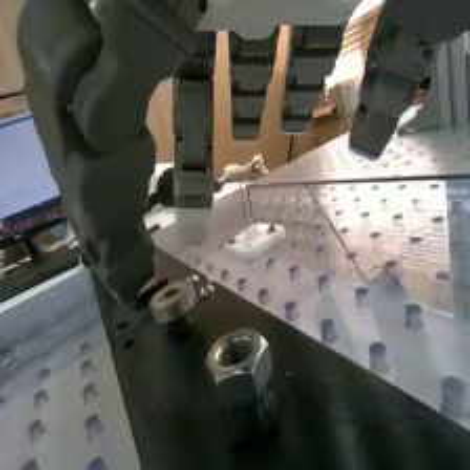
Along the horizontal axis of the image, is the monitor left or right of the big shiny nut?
Left.
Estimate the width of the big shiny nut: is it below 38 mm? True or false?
True.
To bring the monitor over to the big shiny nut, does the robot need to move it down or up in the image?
Down.
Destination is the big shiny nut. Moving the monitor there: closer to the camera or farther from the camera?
Closer.
